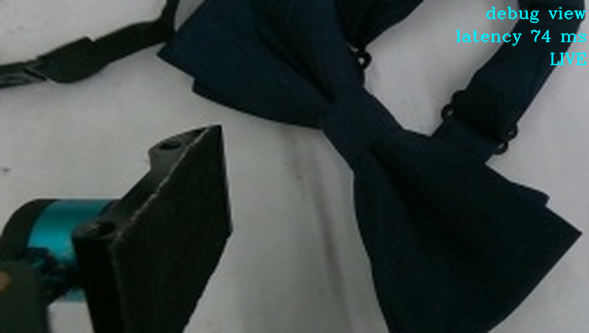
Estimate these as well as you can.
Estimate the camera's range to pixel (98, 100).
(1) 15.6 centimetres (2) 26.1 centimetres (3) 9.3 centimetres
1

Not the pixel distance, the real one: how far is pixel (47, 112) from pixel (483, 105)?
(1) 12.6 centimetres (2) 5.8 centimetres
1

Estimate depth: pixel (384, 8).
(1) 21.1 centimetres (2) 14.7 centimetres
2

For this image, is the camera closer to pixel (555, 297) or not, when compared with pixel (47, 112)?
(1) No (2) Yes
2

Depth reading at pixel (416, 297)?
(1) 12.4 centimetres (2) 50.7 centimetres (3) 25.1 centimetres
1

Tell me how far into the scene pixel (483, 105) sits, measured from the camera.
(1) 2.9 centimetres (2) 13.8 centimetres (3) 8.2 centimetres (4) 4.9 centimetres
2

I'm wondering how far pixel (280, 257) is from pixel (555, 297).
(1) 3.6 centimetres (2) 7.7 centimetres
2

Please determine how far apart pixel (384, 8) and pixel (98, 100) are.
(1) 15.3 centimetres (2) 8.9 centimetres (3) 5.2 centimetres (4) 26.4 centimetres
2

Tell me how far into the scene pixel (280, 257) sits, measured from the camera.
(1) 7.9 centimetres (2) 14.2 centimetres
2

